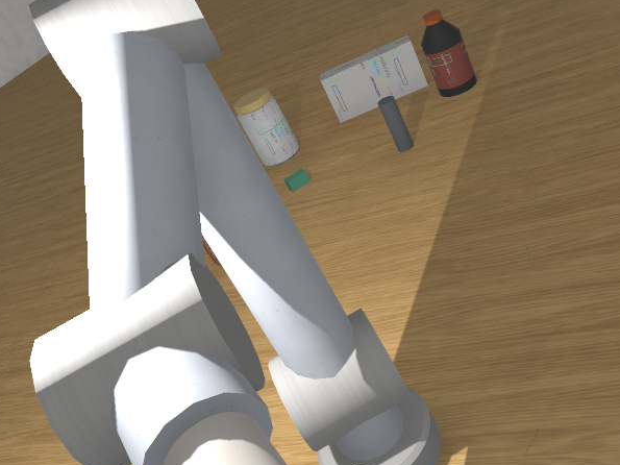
viewer distance to the box at (373, 78) (centimeters):
114
real distance the bottle at (447, 55) to the box at (373, 78) (centimeters):
16
far object the block at (297, 179) vs pixel (74, 415):
block at (297, 179)
3D distance between the block at (297, 179) and pixel (338, 414) (centimeters):
60
measured depth of the bottle at (447, 55) (centimeters):
103
est. distance pixel (437, 82) to the cylinder at (395, 123) (centimeters):
17
